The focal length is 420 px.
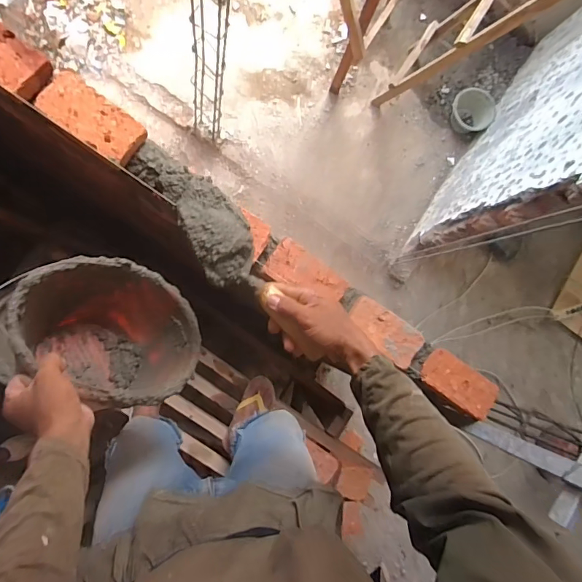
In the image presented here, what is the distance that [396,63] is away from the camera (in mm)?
2561

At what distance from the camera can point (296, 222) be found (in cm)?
246.5

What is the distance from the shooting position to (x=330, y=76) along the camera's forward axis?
2.464 meters

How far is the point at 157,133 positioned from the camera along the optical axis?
2329mm

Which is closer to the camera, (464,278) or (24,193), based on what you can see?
(24,193)

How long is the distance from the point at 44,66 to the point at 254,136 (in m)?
1.649

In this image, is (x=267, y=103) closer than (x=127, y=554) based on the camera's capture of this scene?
No

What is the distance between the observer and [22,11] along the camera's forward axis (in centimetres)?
218.4

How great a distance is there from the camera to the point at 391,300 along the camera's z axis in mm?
2588

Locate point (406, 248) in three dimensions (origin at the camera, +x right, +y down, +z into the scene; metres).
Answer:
(0.681, -0.251, 2.504)

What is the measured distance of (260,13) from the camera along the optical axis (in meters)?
2.415

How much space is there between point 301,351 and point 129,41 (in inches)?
94.81

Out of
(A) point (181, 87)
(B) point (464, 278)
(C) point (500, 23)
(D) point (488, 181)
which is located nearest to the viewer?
(C) point (500, 23)

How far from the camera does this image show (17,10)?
2.179m

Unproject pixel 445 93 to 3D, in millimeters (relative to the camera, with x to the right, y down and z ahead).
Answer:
(927, -1181, 2554)

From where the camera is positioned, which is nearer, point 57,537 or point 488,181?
point 57,537

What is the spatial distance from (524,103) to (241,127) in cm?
147.5

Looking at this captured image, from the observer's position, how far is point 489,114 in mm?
2475

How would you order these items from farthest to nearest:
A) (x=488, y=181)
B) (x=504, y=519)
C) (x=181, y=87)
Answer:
(x=181, y=87) > (x=488, y=181) > (x=504, y=519)

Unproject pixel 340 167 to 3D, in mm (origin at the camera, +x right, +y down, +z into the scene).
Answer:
(292, -735, 2524)

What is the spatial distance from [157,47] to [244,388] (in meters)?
1.988

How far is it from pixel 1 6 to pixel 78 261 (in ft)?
7.907

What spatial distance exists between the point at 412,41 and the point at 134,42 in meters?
1.581
